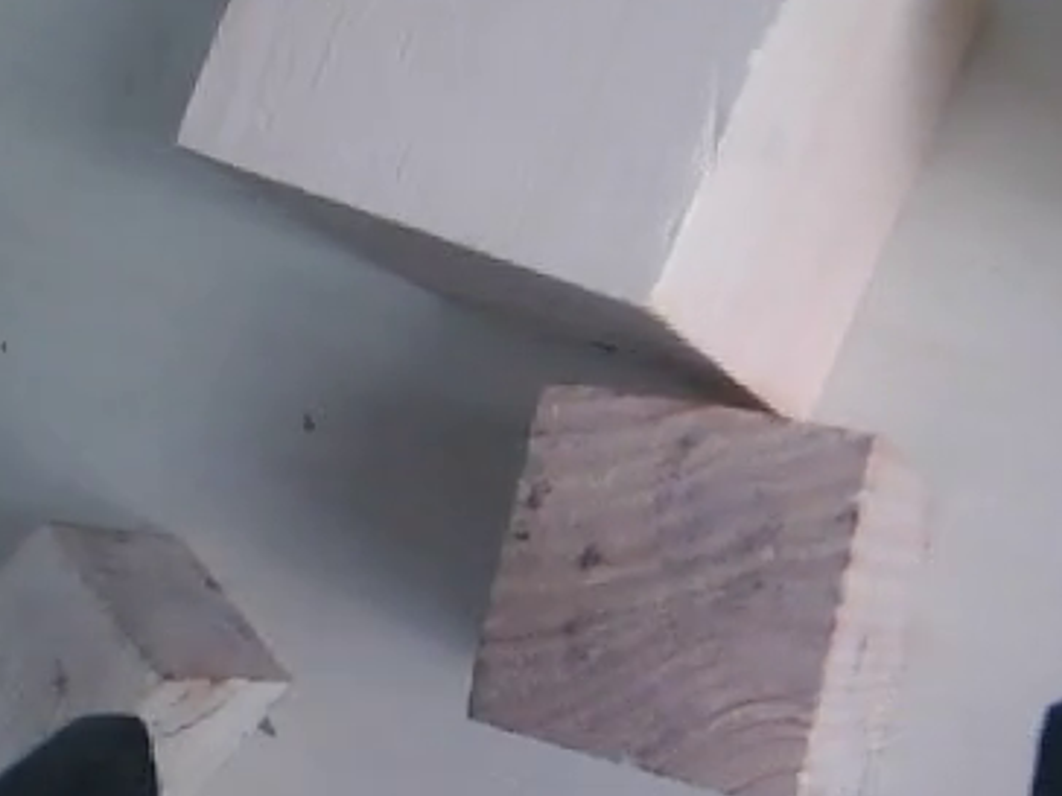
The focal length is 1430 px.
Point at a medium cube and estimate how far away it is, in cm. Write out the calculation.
Pixel: (687, 590)
Edges: (662, 773), (738, 408)
Size in pixels = √((738 - 662)² + (773 - 408)²) = 373 px
Physical size ≈ 4.9 cm
Depth = focal length · physical size / size in pixels = 1430 · 4.9 / 373 = 18.8 cm
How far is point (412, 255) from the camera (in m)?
0.218
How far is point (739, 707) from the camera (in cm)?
18.6
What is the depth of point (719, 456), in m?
0.194
